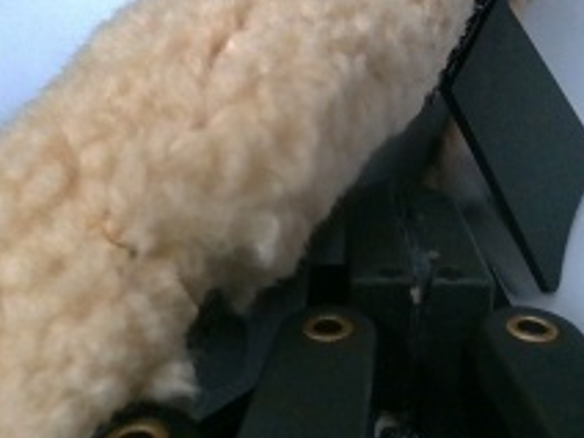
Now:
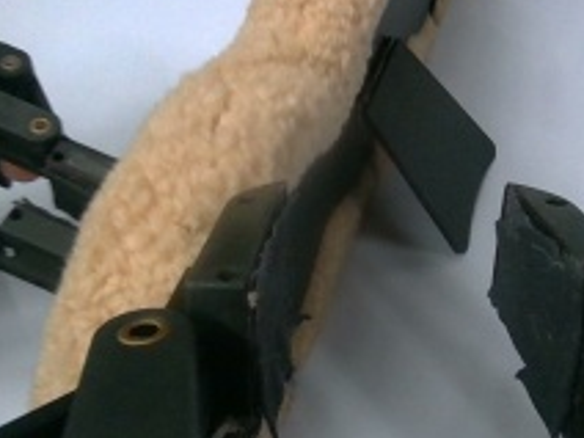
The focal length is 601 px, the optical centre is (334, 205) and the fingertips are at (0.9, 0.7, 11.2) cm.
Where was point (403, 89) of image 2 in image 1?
[499, 62]
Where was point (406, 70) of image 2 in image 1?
[505, 36]
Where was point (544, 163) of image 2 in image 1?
out of view
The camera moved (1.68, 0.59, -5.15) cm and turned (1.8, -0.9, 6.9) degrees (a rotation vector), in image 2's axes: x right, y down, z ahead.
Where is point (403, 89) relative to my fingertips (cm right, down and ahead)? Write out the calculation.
In image 1: (499, 62)
Lens distortion: small
Corrected for the turn = (499, 62) rotated by (-1.8, 0.9, -6.9) degrees = (491, 62)
Parallax in x = 491 − 403 = 88 px
Pixels from centre = 491 − 334 = 157 px
Depth = (focal length × move right − pixels from centre × move ahead) / parallax = (601 × 1.68 − 157 × (-5.15)) / 88 = (1009.68 − (-808.55)) / 88 = 1818.23 / 88 = 20.7 cm
Right of the camera = (x − centre x) × depth / focal length = (403 − 334) × 20.7 / 601 = 2.4 cm
Down from the camera = (y − centre y) × depth / focal length = (89 − 205) × 20.7 / 601 = -4.0 cm
From the fingertips = (right, down, depth) − fingertips = (2.4, -4.0, 20.7) − (0.9, 0.7, 11.2) = (1.5, -4.7, 9.5) cm
Would closing now pinch that exact spot? no
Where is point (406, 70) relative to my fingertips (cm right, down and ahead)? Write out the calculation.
In image 1: (505, 36)
Lens distortion: small
Corrected for the turn = (505, 36) rotated by (-1.8, 0.9, -6.9) degrees = (493, 36)
Parallax in x = 493 − 406 = 87 px
Pixels from centre = 493 − 334 = 159 px
Depth = (focal length × move right − pixels from centre × move ahead) / parallax = (601 × 1.68 − 159 × (-5.15)) / 87 = (1009.68 − (-818.85)) / 87 = 1828.53 / 87 = 21.0 cm
Right of the camera = (x − centre x) × depth / focal length = (406 − 334) × 21.0 / 601 = 2.5 cm
Down from the camera = (y − centre y) × depth / focal length = (70 − 205) × 21.0 / 601 = -4.7 cm
From the fingertips = (right, down, depth) − fingertips = (2.5, -4.7, 21.0) − (0.9, 0.7, 11.2) = (1.6, -5.4, 9.8) cm
Would closing now pinch that exact spot? no
